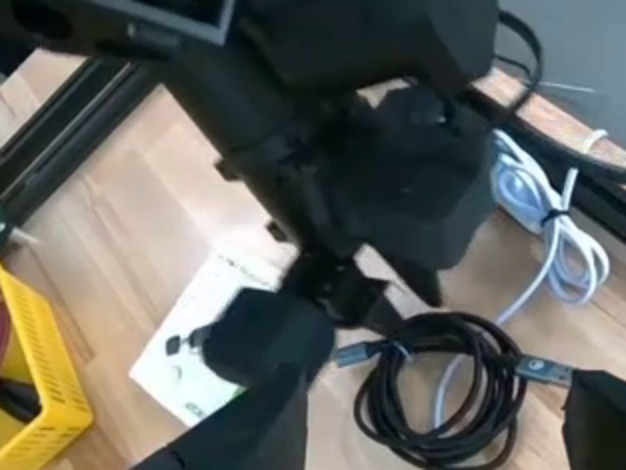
The image puts the spot at (209, 405) at a depth of 419 millimeters.
Comparing the spot at (607, 275) with the spot at (201, 69), the nearer to the camera is the spot at (201, 69).
The straight-line distance between the spot at (607, 275) and the spot at (599, 405) is 275 millimeters.
Of the spot at (599, 405) and the spot at (161, 379), nearest the camera position is the spot at (599, 405).
Between the spot at (309, 143) and the spot at (529, 7), the one closer to the camera is the spot at (309, 143).
The spot at (209, 405) and the spot at (201, 69) sit about 244 millimeters from each other.
